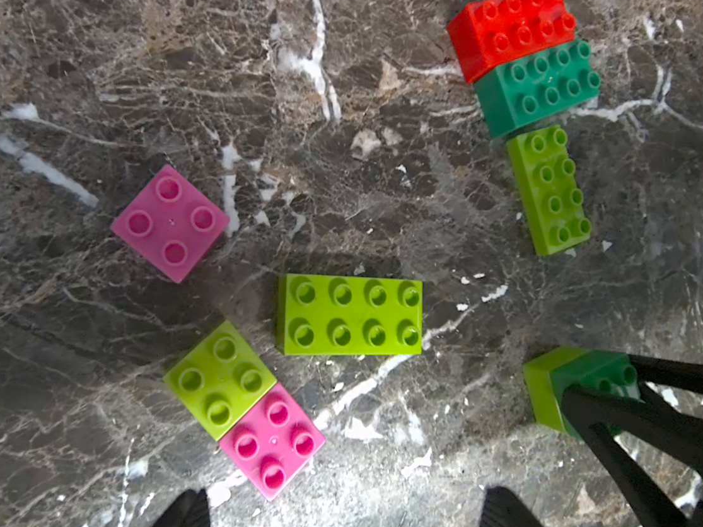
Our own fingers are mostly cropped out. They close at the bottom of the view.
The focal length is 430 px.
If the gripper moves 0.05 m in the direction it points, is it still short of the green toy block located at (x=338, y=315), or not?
Yes.
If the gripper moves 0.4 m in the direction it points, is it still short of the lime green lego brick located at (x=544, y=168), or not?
No.
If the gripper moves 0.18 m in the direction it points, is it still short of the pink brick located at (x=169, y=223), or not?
No.
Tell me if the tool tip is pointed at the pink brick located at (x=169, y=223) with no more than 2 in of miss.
No.
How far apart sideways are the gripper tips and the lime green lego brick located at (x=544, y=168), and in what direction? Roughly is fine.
Right by 4 in.
